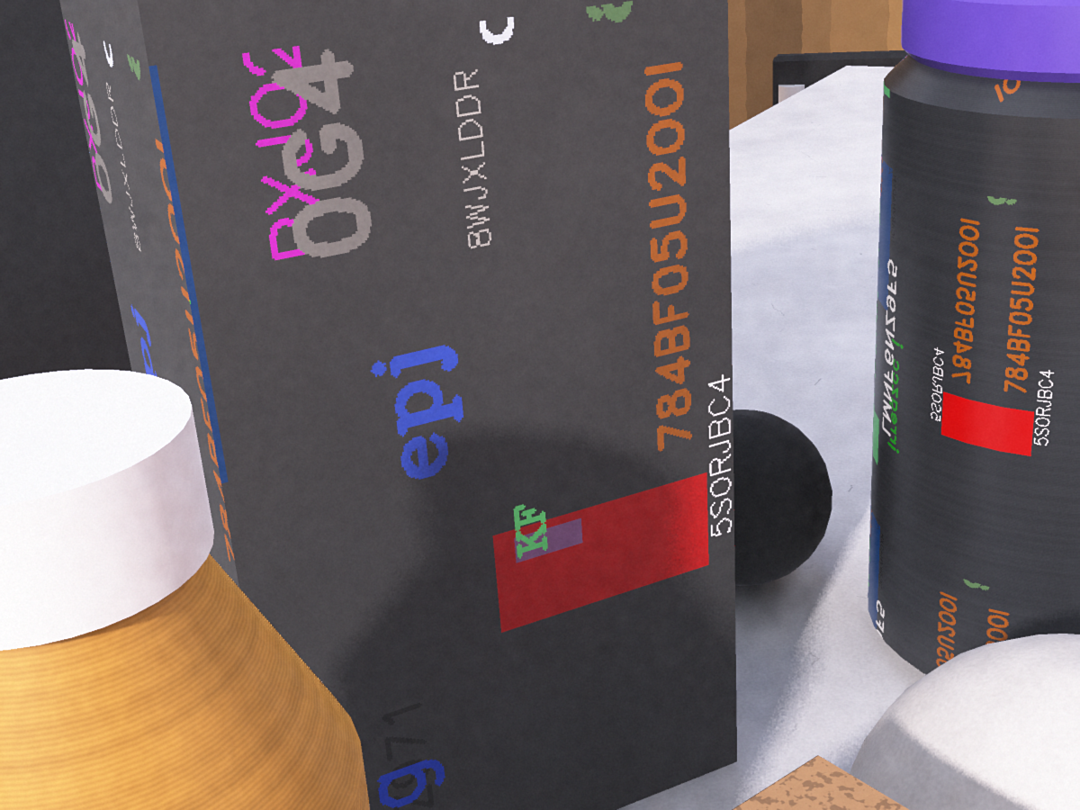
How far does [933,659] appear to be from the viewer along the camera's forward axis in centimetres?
29.0

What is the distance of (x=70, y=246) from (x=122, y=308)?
0.31 meters

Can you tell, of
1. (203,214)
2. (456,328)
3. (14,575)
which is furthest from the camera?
(456,328)

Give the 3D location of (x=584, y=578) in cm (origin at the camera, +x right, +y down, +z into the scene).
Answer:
(0.8, 3.1, 24.5)

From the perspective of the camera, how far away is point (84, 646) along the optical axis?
0.387 feet

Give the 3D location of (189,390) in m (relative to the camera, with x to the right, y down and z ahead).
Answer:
(-0.054, -0.002, 0.214)

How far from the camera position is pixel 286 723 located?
131mm

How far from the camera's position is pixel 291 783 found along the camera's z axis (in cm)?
12.8

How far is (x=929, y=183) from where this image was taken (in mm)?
256

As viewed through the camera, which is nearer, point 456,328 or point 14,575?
point 14,575

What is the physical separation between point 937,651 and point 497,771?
99 millimetres

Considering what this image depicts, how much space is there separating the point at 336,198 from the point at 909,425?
133 millimetres

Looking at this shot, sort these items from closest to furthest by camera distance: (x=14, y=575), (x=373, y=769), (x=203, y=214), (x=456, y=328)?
(x=14, y=575) → (x=203, y=214) → (x=456, y=328) → (x=373, y=769)

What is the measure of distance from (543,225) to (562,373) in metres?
0.03

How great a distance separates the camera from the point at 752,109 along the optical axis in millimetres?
2822

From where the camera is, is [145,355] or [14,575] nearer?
[14,575]

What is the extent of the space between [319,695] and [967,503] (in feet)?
0.55

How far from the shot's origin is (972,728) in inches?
7.30

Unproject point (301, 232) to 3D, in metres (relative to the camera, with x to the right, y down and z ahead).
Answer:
(-0.035, -0.025, 0.201)

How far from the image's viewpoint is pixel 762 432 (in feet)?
1.06

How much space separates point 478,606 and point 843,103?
689 millimetres

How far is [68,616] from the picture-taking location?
11.5 cm

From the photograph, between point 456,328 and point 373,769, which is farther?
point 373,769
